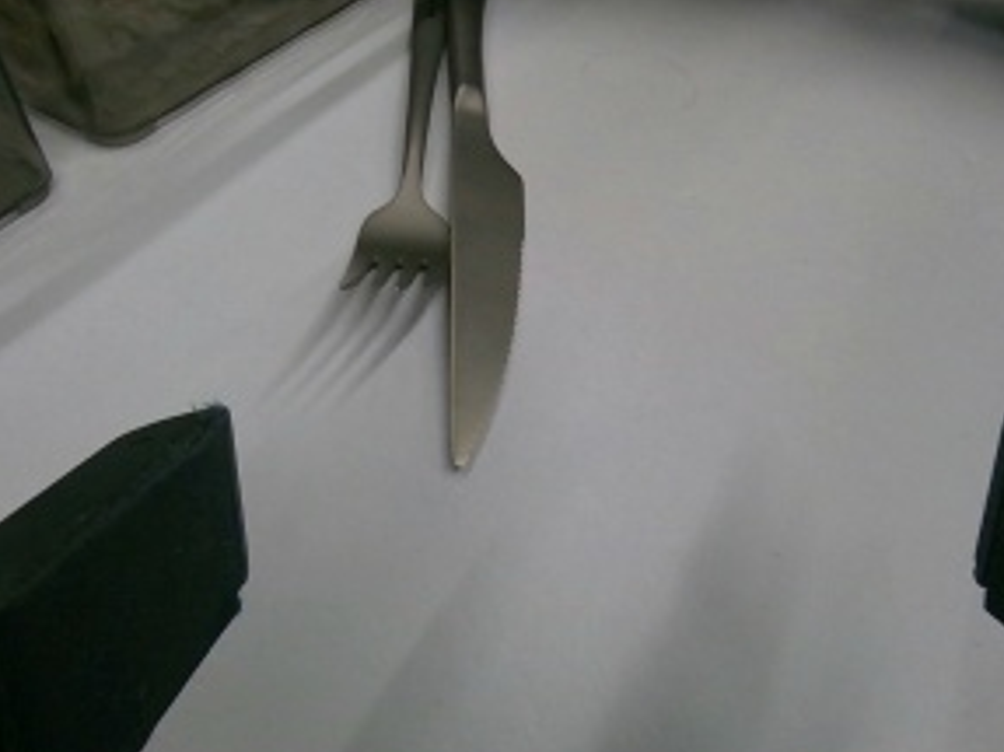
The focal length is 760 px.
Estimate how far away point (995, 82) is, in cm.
28.5
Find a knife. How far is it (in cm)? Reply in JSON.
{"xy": [488, 211], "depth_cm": 20.0}
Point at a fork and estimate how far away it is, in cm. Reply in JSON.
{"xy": [400, 250], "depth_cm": 18.8}
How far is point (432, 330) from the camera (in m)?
0.18
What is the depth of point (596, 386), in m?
0.17
